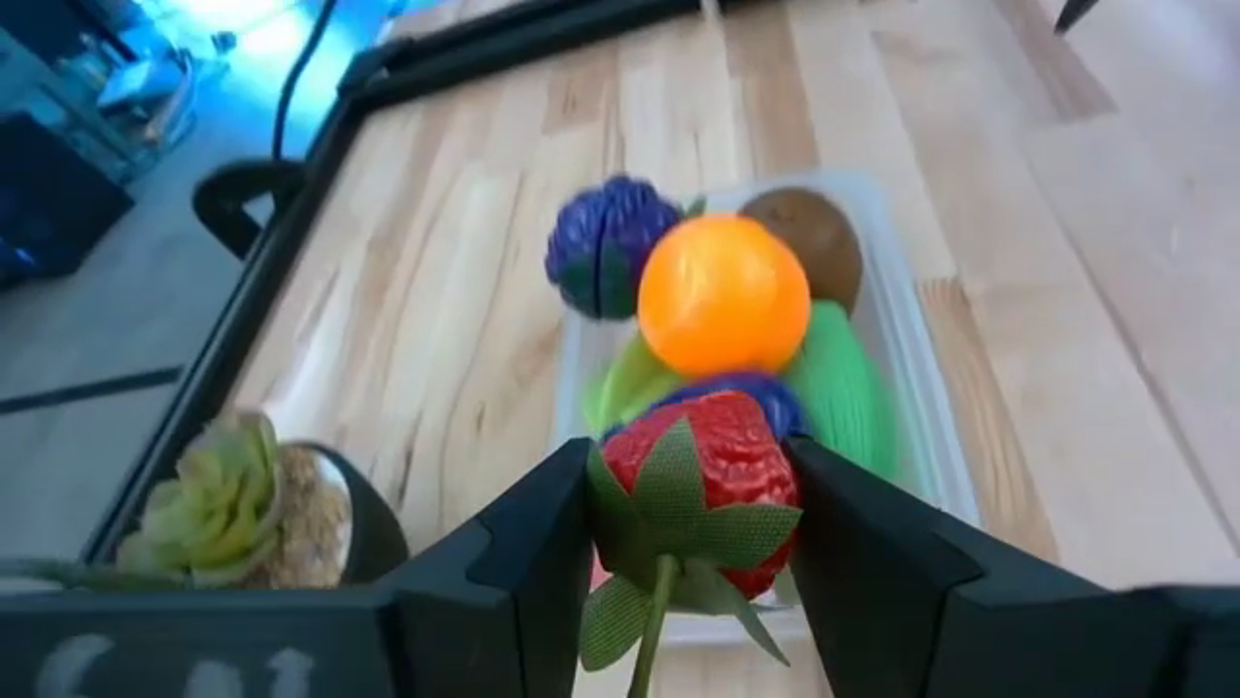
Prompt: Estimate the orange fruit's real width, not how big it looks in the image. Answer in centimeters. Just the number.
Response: 5.1

